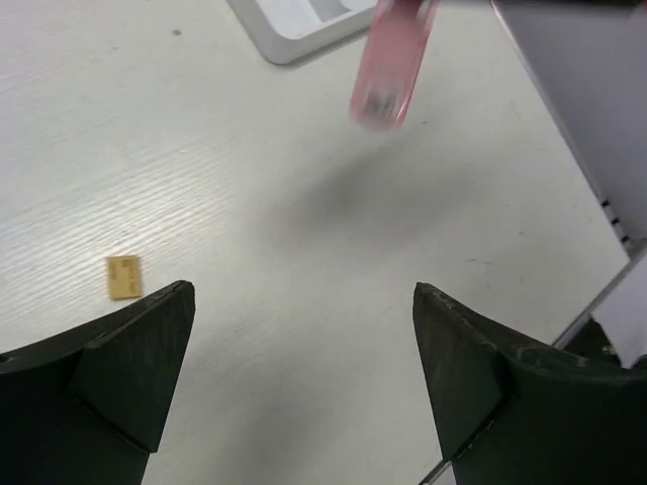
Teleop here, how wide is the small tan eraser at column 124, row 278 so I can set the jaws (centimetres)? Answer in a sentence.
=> For the small tan eraser at column 124, row 278, the width is 2.3 cm.
